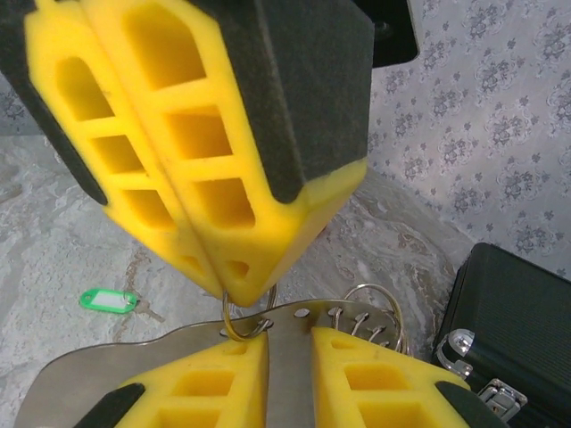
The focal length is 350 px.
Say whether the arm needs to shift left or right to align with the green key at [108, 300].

left

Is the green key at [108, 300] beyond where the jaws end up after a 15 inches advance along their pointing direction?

no

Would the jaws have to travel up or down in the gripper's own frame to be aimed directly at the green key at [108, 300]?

down

